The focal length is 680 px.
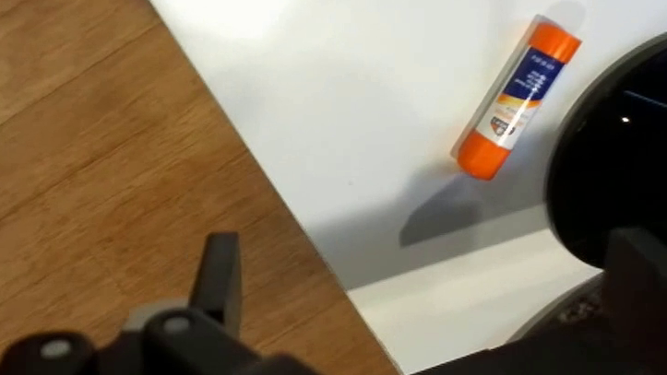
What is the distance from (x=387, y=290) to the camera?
50.9 cm

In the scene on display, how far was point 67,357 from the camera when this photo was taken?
104 millimetres

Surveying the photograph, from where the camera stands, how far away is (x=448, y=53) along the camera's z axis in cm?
42.9

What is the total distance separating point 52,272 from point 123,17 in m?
0.524

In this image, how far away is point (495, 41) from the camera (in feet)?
1.422

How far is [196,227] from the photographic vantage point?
1317 mm

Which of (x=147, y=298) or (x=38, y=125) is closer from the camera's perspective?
(x=38, y=125)

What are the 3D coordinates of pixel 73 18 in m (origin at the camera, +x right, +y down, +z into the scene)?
(-0.420, -0.273, 1.069)

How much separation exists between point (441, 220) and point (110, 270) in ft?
3.232

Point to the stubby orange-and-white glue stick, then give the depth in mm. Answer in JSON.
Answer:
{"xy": [518, 100], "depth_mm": 431}

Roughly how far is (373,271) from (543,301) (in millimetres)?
156

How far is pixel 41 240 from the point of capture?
1.245 meters

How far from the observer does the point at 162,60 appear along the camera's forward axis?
1.138m

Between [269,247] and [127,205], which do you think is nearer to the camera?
[127,205]

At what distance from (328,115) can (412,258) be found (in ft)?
0.448

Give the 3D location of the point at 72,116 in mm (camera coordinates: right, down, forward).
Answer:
(-451, -123, 1145)

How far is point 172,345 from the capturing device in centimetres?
10.9

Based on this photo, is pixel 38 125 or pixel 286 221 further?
pixel 286 221
